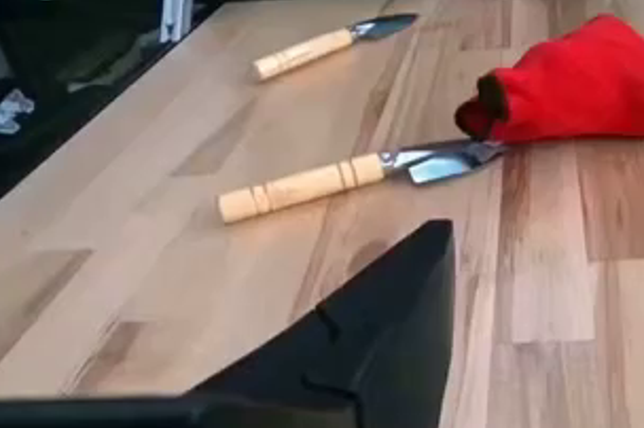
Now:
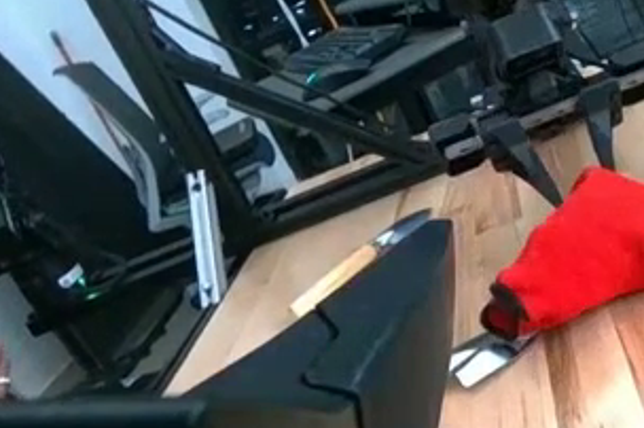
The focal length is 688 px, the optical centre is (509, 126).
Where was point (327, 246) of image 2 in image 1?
[302, 20]
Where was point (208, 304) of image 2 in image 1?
[167, 40]
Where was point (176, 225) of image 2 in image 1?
out of view
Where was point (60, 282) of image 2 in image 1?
out of view
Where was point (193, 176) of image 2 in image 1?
out of view
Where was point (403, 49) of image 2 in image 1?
out of view
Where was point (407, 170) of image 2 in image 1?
out of view
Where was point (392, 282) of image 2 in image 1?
on the gripper
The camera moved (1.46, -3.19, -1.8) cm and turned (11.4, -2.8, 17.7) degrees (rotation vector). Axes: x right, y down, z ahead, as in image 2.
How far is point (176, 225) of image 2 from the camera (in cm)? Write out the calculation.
In image 1: out of view, so can't triangulate
Depth by eye: about 265.4 cm
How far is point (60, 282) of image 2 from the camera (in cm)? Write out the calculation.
In image 1: out of view, so can't triangulate
Depth by eye: about 79.0 cm
